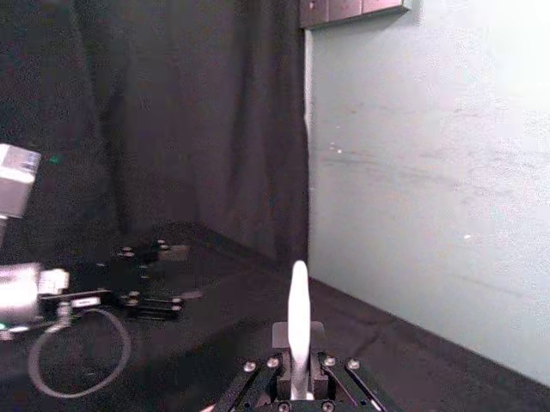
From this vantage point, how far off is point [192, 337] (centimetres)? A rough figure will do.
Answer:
45 cm
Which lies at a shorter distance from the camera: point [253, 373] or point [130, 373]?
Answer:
point [253, 373]
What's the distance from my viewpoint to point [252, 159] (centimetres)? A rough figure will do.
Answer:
89 cm
